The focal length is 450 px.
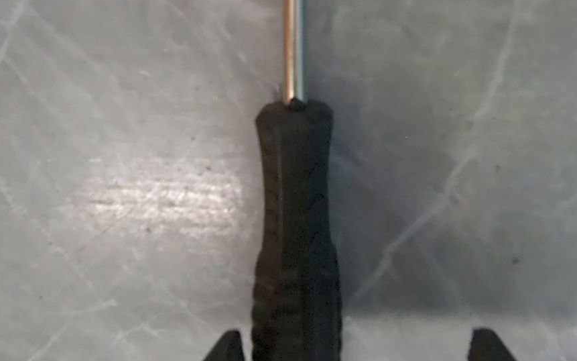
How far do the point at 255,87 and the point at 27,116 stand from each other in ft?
0.162

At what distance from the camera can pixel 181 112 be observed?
0.101 m

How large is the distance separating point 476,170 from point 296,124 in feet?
0.138

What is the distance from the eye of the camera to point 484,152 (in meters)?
0.095

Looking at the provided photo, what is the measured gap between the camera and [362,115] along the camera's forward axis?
3.77 inches

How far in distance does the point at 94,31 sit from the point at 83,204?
37 mm

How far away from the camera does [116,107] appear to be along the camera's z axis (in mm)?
102

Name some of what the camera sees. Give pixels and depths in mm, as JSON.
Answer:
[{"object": "small black-handled screwdriver", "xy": [293, 264], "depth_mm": 97}]

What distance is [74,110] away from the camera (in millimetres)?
104

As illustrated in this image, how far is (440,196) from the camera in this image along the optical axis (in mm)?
100

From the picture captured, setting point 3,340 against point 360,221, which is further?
point 3,340

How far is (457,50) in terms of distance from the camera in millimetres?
87

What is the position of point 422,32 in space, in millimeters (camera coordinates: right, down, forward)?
(28, -28, 87)

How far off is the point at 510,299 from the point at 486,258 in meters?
0.013

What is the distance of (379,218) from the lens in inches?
4.11

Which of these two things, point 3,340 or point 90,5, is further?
point 3,340

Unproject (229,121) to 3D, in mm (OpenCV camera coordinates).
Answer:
(-12, -12, 101)
